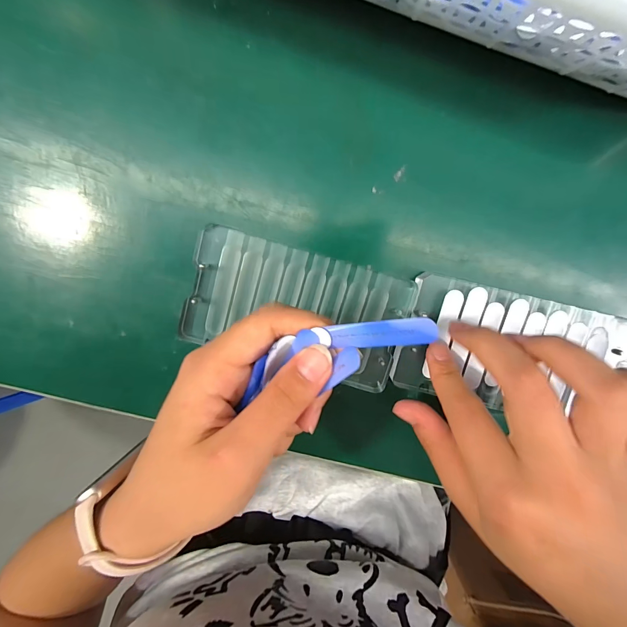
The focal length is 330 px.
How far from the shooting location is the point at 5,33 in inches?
6.76

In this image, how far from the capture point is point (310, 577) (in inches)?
8.91

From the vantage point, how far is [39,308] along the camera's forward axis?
0.653 feet

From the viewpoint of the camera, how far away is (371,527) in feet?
0.986

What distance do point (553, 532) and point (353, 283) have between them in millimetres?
136

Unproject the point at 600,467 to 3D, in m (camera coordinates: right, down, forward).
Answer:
(0.112, 0.060, 0.130)

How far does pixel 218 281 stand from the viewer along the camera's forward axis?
187 millimetres

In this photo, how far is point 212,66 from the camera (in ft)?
0.572

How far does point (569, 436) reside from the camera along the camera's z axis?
5.11 inches

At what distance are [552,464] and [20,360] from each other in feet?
0.941

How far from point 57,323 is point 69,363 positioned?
2.6 cm

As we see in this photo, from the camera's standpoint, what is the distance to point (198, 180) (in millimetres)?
186

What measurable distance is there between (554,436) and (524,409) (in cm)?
1.4

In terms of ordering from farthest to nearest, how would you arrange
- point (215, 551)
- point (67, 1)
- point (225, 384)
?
point (215, 551) > point (67, 1) > point (225, 384)

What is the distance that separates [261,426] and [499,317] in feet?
0.468

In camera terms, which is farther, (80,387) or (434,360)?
(80,387)

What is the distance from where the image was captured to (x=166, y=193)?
0.188m

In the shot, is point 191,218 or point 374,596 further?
point 374,596

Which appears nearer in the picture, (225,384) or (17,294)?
(225,384)

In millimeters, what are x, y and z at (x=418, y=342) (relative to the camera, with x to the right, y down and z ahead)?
(38, 11, 121)

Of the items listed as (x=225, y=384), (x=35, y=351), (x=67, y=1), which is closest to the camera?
(x=225, y=384)

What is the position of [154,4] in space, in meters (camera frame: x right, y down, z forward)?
(-0.082, -0.159, 0.170)

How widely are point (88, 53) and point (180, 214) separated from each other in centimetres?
9.2
